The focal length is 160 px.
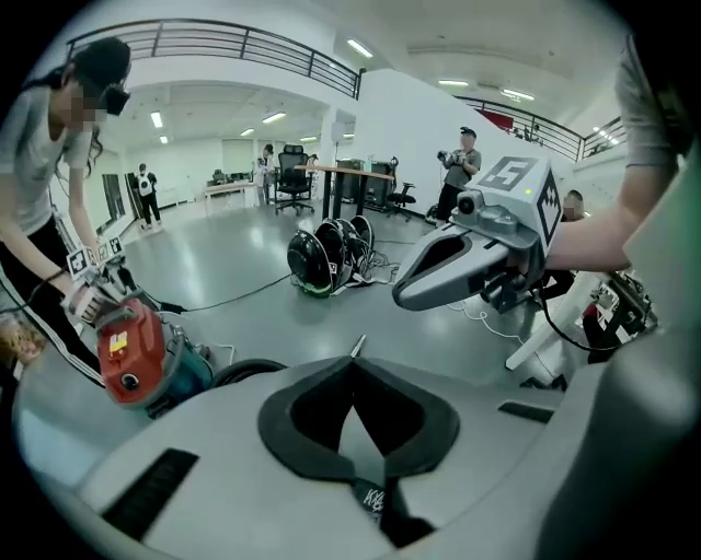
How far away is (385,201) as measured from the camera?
3414mm

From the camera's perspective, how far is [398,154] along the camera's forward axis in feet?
10.818

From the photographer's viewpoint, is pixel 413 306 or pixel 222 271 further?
pixel 222 271

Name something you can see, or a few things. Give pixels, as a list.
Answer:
- vacuum (133, 351)

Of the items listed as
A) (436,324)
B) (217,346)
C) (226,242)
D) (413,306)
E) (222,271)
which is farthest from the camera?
(226,242)

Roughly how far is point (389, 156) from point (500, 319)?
4.042 metres

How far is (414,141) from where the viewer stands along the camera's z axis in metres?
2.964

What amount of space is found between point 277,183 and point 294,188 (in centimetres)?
61.8

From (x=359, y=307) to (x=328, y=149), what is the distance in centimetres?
419.2

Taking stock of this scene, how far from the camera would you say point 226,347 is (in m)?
0.670

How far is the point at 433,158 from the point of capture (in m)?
2.941

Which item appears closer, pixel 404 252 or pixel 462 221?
pixel 462 221

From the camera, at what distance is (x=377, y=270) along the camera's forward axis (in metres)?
1.417

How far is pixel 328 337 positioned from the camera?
0.824 m

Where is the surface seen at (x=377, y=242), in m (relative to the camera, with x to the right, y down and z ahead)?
(0.317, -0.428, 1.974)

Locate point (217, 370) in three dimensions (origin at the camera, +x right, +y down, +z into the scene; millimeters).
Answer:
(-600, 418, 566)

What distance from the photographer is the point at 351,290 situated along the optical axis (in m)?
1.163

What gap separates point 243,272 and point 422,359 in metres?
1.364
